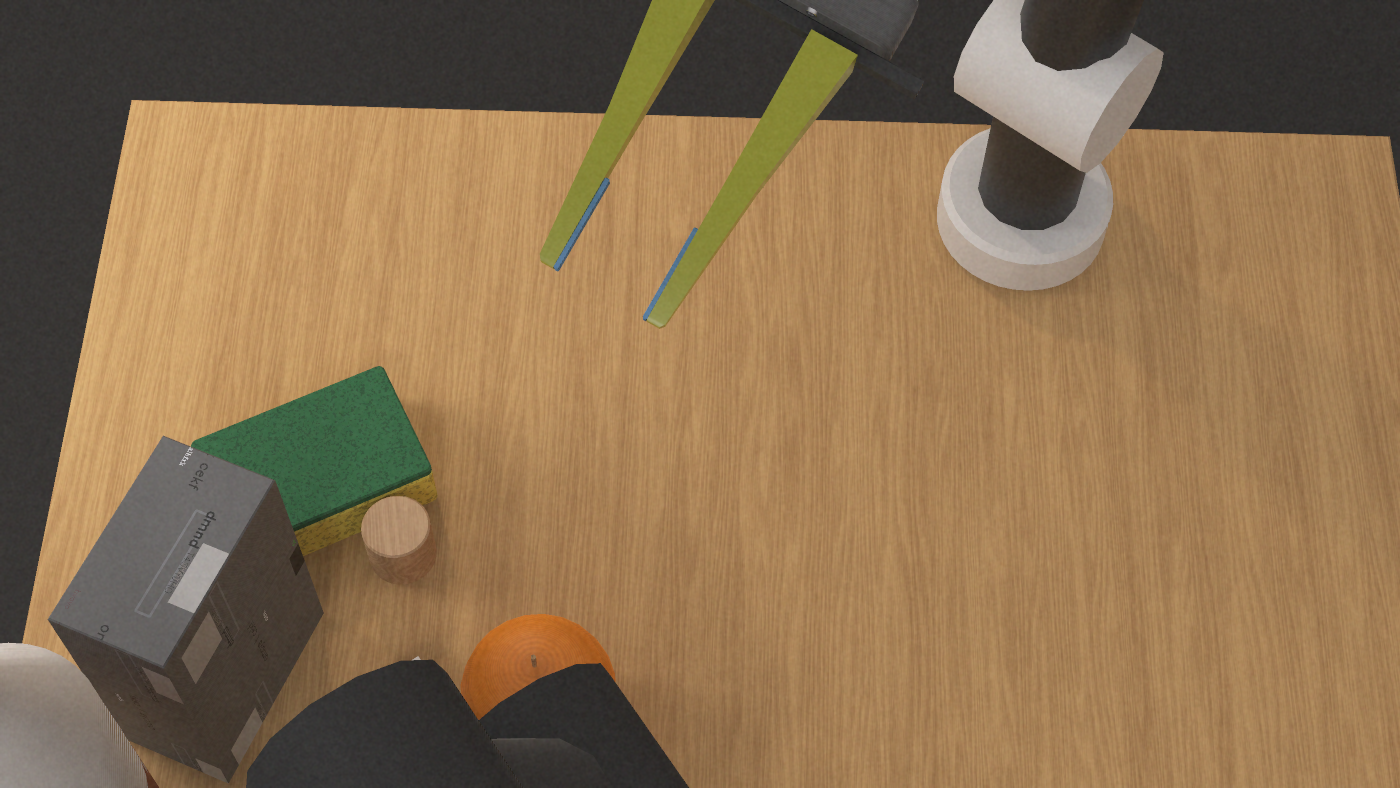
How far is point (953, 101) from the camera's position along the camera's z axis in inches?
82.99

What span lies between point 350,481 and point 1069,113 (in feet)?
1.370

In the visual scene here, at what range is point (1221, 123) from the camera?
6.881 ft

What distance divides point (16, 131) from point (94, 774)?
1395 millimetres

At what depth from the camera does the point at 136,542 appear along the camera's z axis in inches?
37.64

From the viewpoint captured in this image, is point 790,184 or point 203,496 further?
point 790,184

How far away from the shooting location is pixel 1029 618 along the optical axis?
1.109m

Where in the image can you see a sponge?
(332, 455)

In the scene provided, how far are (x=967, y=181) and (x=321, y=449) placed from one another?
0.394 metres

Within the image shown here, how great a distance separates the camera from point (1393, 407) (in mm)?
1174

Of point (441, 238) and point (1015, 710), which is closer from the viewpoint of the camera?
point (1015, 710)

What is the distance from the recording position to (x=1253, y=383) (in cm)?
118.0

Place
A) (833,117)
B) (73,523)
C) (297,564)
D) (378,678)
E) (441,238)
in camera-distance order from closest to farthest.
(378,678) < (297,564) < (73,523) < (441,238) < (833,117)

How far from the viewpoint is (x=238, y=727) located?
41.12 inches

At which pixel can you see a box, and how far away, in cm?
(191,608), 94.0 cm

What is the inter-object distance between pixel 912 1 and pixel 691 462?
42.9 cm

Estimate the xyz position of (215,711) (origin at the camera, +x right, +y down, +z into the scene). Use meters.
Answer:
(-0.231, 0.152, 1.006)

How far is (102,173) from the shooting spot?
80.93 inches

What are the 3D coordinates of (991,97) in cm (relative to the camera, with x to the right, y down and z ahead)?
(15.2, -15.5, 109.8)
